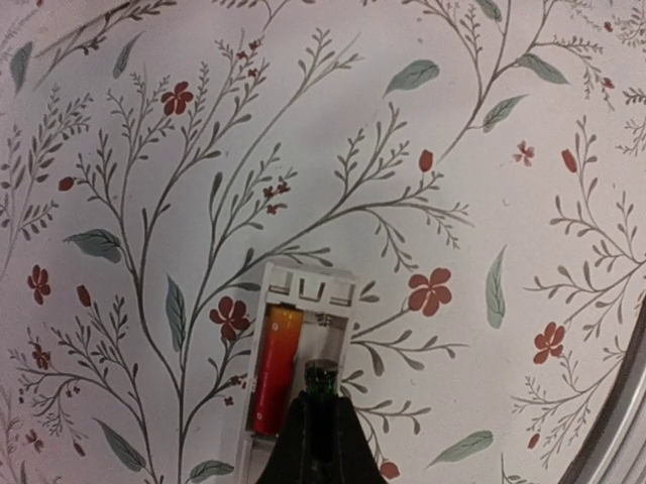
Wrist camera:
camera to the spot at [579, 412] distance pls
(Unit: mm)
120 mm
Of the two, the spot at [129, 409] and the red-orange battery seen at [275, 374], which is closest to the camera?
The red-orange battery seen at [275, 374]
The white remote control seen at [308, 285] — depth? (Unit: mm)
100 mm
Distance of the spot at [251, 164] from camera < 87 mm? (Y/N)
N
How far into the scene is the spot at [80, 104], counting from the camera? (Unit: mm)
122 mm
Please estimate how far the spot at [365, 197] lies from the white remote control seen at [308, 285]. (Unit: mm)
41 mm
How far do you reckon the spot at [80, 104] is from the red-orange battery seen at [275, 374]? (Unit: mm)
141 mm
